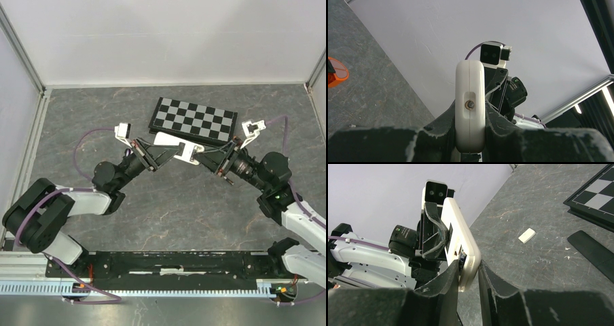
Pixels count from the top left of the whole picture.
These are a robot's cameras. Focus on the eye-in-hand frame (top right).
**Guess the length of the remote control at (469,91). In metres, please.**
0.056 metres

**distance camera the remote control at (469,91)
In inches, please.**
3.5 inches

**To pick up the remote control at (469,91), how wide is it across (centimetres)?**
1.8 centimetres

